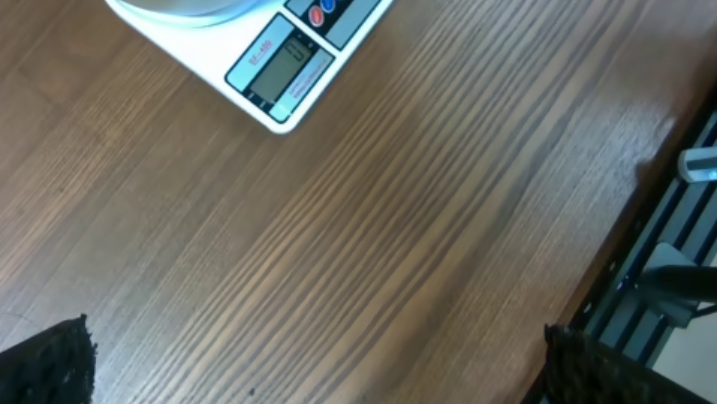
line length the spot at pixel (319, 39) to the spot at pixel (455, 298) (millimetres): 221
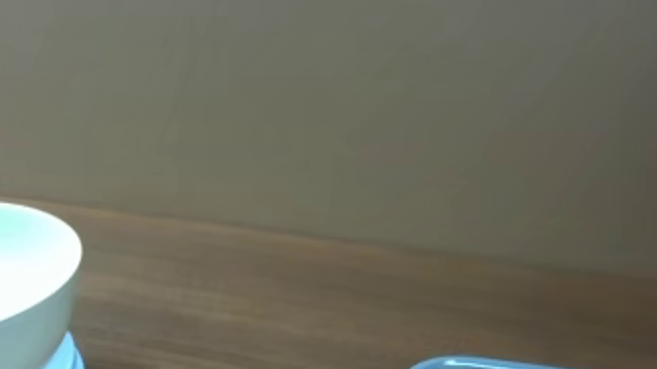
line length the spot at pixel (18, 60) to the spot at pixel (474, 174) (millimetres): 454
